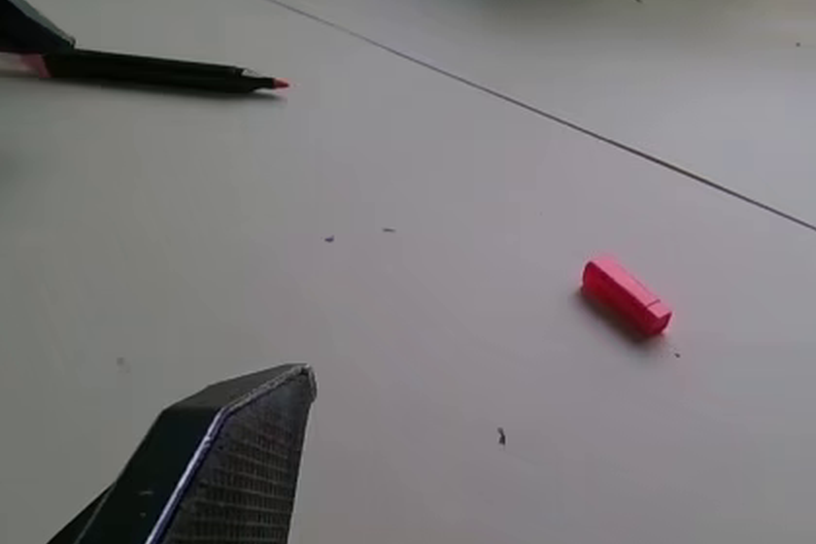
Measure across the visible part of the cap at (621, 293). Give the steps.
True size ≈ 3.2 cm
Opposite edges: (585, 266), (666, 326)
Size in pixels = sqrt((666 - 585)^2 + (326 - 266)^2) = 101 px
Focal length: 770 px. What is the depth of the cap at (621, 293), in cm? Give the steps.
Depth = focal length * true size / size in pixels = 770 * 3.2 / 101 = 24.4 cm
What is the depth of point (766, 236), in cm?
27.0
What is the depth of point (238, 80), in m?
0.312
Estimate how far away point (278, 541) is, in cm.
8.8
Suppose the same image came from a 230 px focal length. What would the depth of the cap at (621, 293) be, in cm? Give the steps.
Depth = focal length * true size / size in pixels = 230 * 3.2 / 101 = 7.3 cm
